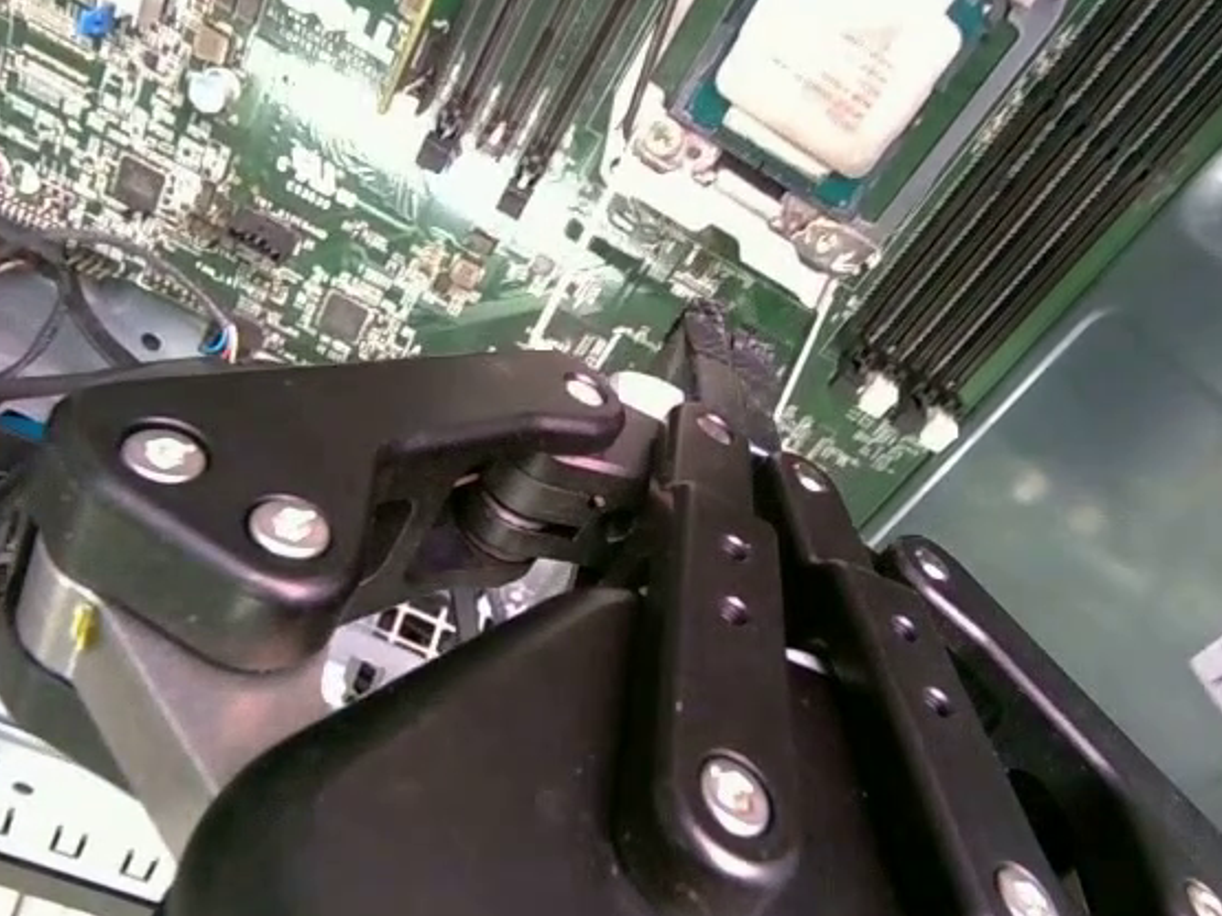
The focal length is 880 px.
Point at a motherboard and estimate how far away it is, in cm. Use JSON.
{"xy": [408, 131], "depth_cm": 19.3}
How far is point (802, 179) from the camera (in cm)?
20.8
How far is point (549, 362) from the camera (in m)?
0.116
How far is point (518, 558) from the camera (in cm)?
11.1
